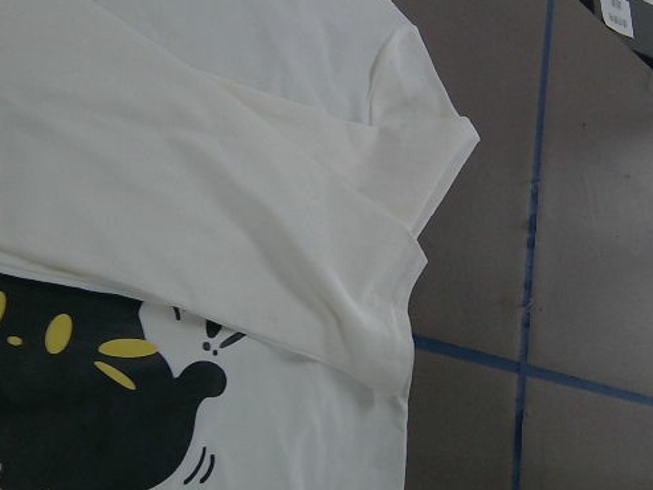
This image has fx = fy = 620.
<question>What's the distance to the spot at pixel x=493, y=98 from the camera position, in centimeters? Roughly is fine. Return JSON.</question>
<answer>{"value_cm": 54}</answer>
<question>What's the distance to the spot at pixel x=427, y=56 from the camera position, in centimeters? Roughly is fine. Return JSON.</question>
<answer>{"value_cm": 49}</answer>
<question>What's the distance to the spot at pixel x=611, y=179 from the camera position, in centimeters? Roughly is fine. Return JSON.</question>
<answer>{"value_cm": 67}</answer>
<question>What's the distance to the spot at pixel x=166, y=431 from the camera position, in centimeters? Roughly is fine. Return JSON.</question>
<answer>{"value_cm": 33}</answer>
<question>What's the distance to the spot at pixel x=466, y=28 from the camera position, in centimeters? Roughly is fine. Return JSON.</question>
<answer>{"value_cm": 53}</answer>
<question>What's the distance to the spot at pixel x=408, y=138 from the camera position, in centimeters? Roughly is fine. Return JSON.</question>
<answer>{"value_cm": 45}</answer>
